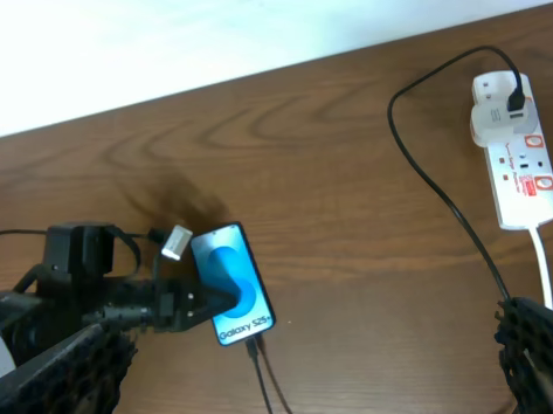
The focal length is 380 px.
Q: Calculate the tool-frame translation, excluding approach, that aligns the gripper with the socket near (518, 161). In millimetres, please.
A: You'd move 258 mm right and 73 mm down.
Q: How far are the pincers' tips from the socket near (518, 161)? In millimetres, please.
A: Estimated at 449 mm.
